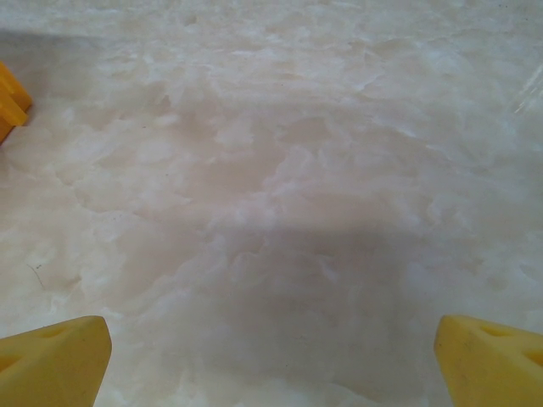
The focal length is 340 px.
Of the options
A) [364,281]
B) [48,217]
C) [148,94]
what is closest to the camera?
[364,281]

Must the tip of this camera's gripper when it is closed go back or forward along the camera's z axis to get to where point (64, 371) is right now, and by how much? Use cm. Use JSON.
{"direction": "back", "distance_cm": 1.9}

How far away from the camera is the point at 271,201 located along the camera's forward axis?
212 millimetres

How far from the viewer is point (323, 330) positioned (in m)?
0.172

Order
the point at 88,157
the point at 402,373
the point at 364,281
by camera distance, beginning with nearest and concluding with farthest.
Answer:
the point at 402,373 < the point at 364,281 < the point at 88,157

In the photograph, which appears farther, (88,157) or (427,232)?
(88,157)

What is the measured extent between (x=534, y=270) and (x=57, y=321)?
0.863 feet

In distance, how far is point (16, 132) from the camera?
0.814 ft

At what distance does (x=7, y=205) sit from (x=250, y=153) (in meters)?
0.163

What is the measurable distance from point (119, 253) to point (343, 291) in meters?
0.131

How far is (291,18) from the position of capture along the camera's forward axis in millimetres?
314

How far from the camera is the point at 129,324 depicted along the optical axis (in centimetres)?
17.6

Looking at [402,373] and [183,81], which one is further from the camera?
[183,81]

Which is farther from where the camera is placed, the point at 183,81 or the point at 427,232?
the point at 183,81

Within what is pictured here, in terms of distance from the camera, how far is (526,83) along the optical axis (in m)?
0.261

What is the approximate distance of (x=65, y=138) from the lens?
24.4 centimetres

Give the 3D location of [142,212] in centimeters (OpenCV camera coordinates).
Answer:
(-8.2, 0.3, 21.0)

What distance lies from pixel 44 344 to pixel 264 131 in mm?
194

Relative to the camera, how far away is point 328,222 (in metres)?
0.203

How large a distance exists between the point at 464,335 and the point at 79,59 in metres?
0.343

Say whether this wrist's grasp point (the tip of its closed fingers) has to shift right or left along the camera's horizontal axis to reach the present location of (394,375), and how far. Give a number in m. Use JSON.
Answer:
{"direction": "right", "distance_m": 0.059}

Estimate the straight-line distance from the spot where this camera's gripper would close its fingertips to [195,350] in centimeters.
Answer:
9.3

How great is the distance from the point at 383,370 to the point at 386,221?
3.27 inches

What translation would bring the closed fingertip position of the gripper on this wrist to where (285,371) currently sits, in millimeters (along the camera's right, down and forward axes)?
(6, 45, 69)

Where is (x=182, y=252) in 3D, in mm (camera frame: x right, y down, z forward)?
(-52, 26, 196)

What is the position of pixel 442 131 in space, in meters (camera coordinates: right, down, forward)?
(0.122, -0.054, 0.238)

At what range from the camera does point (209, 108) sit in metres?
0.255
